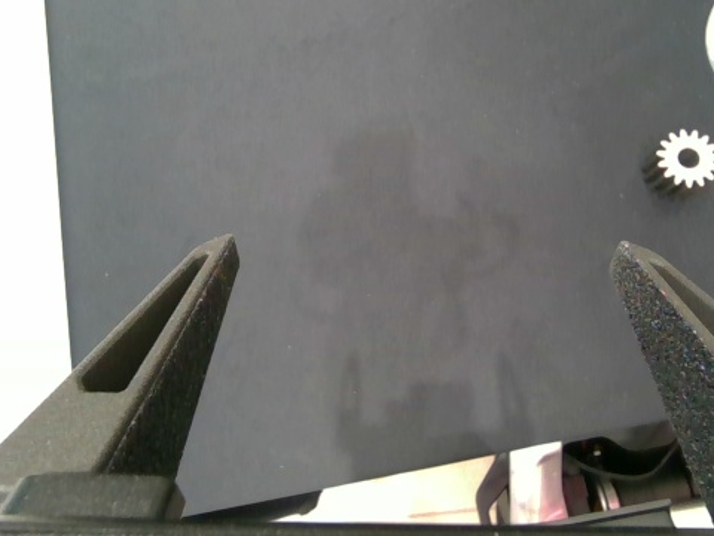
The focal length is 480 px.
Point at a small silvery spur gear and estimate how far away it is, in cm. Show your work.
Position in the image: (684, 164)
Opposite edges: (667, 192), (702, 136)
Size in the image = √((702 − 667)² + (192 − 136)²) = 66 px
True size ≈ 4.4 cm
Depth = focal length × true size / size in the image = 480 × 4.4 / 66 = 32.0 cm
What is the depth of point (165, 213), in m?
0.38
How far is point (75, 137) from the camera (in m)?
0.40
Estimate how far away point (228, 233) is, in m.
0.38
